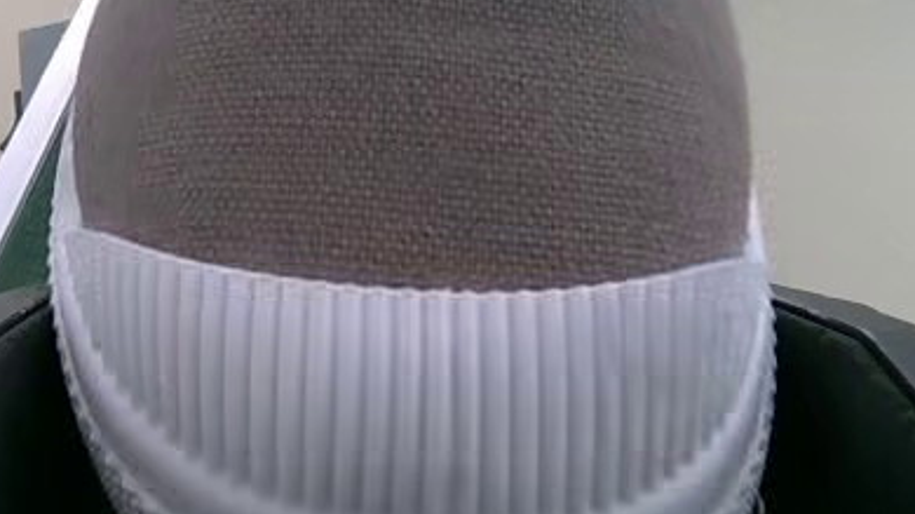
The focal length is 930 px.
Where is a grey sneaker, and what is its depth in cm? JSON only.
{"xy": [411, 292], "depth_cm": 6.4}
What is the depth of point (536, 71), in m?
0.07
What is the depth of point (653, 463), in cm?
6.7
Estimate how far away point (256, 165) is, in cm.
6.9
